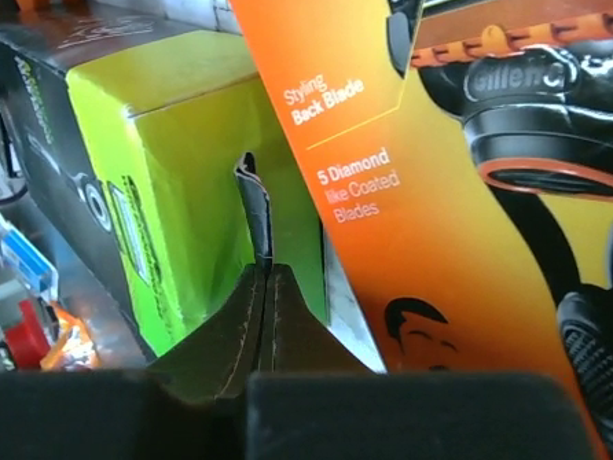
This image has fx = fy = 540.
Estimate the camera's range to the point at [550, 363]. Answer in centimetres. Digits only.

9.0

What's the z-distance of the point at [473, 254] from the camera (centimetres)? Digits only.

9.4

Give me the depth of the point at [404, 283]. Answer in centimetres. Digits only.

11.1

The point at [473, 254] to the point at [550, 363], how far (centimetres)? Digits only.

2.1

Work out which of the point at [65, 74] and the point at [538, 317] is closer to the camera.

point at [538, 317]

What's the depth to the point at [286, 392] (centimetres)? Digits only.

3.4

